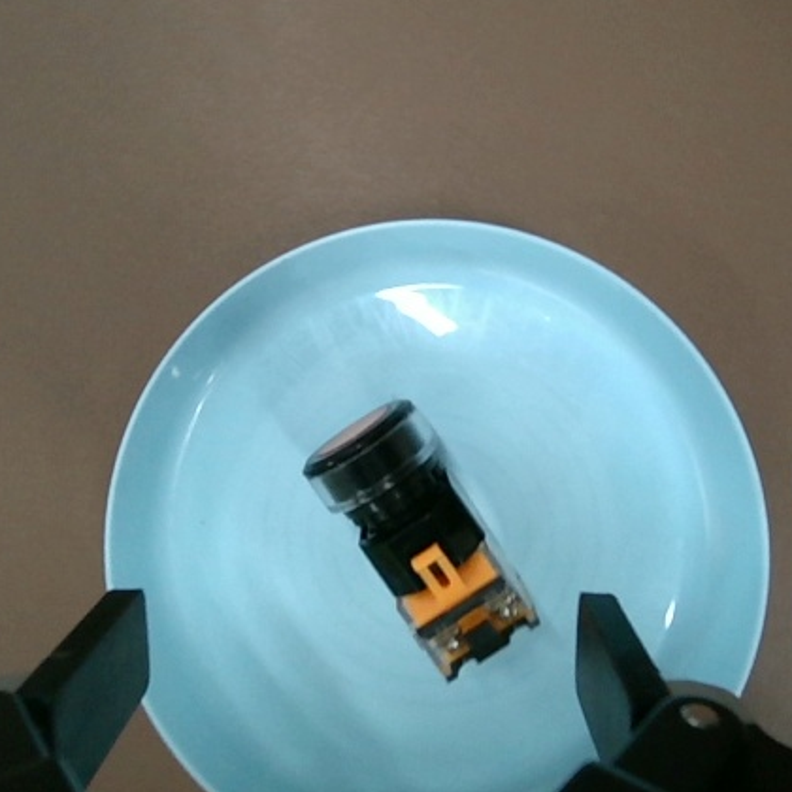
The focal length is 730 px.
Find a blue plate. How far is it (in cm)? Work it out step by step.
Pixel: (596, 442)
Edge pixels: (108, 511), (764, 511)
Size in pixels = 764 - 108 = 656 px
Real size: about 18.4 cm
Depth = focal length * real size / size in pixels = 730 * 18.4 / 656 = 20.5 cm
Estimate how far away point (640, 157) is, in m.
0.223
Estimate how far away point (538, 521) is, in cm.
21.6
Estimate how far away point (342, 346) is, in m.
0.222
